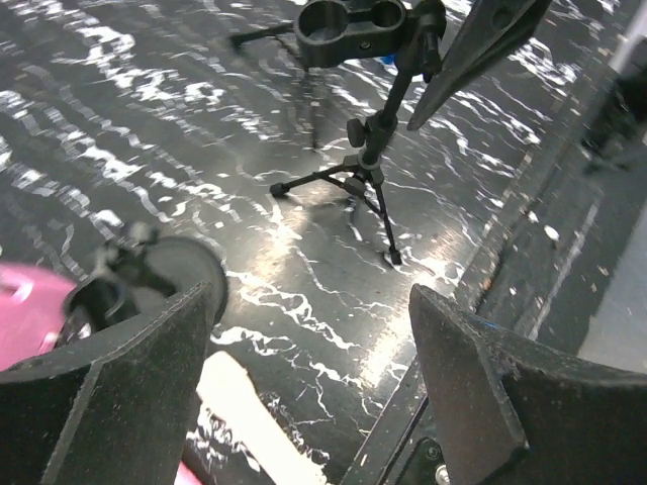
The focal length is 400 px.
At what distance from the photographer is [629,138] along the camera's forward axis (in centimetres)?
50.7

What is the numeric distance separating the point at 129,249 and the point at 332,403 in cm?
25.4

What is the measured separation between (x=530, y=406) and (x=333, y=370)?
36.6 cm

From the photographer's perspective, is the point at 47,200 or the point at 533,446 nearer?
the point at 533,446

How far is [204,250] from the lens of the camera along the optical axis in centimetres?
43.5

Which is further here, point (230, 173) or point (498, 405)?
point (230, 173)

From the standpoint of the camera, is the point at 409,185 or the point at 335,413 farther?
the point at 409,185

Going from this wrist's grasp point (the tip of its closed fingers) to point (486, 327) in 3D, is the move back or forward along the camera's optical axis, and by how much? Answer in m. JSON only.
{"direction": "back", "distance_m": 0.048}

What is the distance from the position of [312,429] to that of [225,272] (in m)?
0.187

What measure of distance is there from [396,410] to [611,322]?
0.271 metres

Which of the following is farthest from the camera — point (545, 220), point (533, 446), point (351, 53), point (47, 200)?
point (545, 220)

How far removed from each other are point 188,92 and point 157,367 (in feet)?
1.490

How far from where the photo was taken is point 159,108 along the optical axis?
47.0 centimetres

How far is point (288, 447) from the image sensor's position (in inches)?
14.82

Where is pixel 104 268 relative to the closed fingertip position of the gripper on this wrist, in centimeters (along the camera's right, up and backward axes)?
(-12.4, 0.5, -8.4)

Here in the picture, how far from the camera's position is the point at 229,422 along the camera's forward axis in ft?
1.203

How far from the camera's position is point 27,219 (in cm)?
42.8

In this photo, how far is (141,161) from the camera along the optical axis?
453 mm

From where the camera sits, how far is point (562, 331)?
1.455ft

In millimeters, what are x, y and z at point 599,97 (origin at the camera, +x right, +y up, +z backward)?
(378, 197, -520)

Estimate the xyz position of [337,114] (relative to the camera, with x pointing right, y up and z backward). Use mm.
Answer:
(26, 161, -485)

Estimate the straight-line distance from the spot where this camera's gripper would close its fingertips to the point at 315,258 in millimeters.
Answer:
293

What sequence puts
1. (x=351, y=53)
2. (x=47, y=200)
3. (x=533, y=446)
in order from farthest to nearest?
1. (x=47, y=200)
2. (x=351, y=53)
3. (x=533, y=446)

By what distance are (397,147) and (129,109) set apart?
12.74 inches

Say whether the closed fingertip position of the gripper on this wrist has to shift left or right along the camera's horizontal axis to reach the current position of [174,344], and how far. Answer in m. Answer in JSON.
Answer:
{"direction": "left", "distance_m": 0.036}

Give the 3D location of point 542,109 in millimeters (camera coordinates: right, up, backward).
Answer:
(294, 177, -510)

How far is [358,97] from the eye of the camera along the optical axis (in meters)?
0.493
